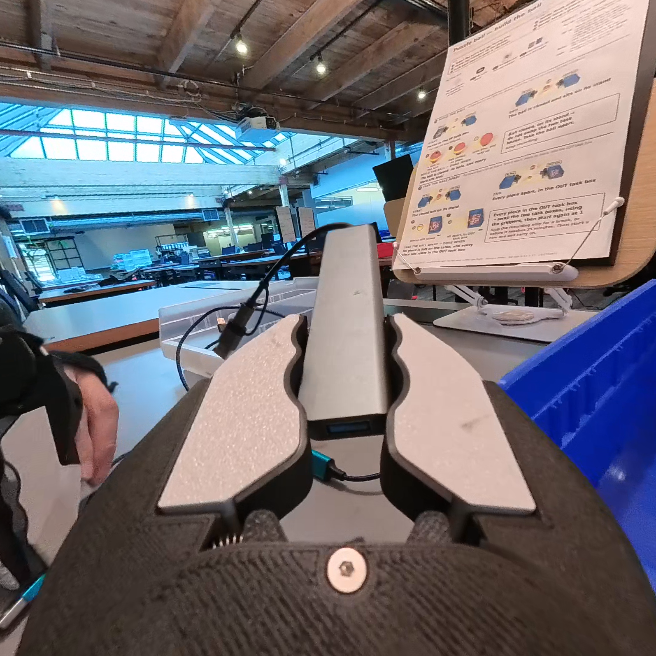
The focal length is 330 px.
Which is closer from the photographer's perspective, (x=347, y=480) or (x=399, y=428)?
(x=399, y=428)

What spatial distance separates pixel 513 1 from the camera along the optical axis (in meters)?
4.27

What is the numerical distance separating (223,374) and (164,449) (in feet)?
0.09

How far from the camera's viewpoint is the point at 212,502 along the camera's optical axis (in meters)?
0.06

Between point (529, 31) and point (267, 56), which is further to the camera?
point (267, 56)

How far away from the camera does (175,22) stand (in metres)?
4.00

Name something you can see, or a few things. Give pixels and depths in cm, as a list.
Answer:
- grey hub (347, 329): 12.0 cm

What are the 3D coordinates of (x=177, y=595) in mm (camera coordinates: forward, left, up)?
(47, 21, -38)

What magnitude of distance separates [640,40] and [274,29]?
5.33 meters

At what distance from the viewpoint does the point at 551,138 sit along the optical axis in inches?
16.35

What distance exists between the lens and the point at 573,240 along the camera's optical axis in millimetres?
368

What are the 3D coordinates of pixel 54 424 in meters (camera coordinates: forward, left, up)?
(0.212, 0.166, -0.061)

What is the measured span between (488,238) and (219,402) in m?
0.46

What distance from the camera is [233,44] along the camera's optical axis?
459.3cm

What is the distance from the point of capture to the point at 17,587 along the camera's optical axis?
7.38 inches

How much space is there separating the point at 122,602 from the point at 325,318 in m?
0.10

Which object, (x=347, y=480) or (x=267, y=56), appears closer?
(x=347, y=480)

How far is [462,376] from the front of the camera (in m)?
0.09
